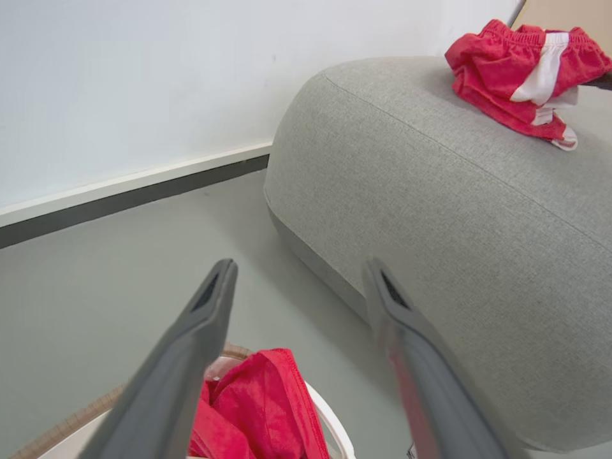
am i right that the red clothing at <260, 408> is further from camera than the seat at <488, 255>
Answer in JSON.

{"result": false}

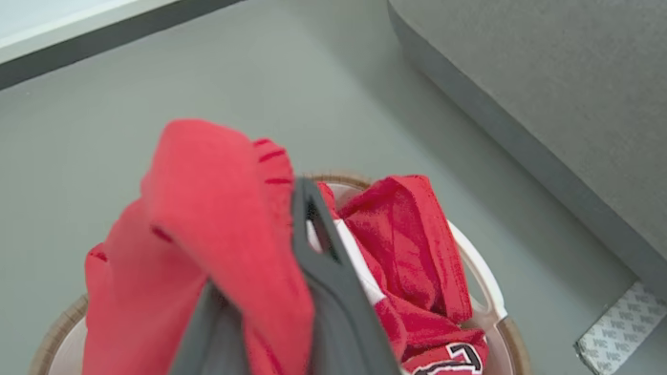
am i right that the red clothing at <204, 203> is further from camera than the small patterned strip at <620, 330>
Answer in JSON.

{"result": false}

